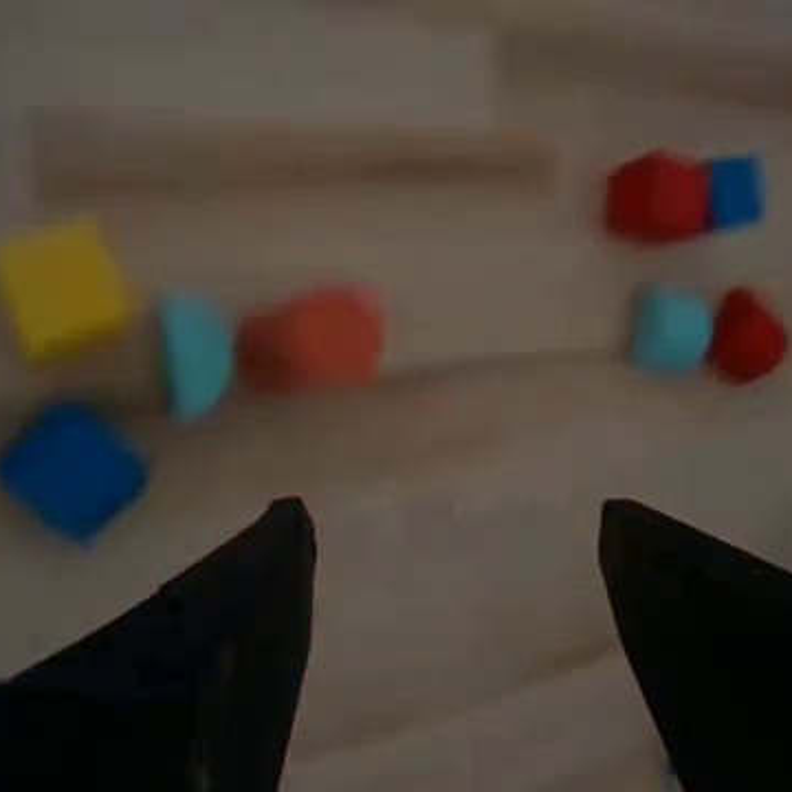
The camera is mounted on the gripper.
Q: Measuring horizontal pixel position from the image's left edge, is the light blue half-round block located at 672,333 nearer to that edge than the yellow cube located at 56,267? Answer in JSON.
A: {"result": "no"}
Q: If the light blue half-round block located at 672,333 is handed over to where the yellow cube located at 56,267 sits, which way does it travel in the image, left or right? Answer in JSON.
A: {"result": "left"}
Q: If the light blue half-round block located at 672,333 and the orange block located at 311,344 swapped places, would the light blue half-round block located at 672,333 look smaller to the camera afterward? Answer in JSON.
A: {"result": "no"}
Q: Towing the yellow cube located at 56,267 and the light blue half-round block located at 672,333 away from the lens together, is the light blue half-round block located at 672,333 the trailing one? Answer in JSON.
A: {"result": "no"}
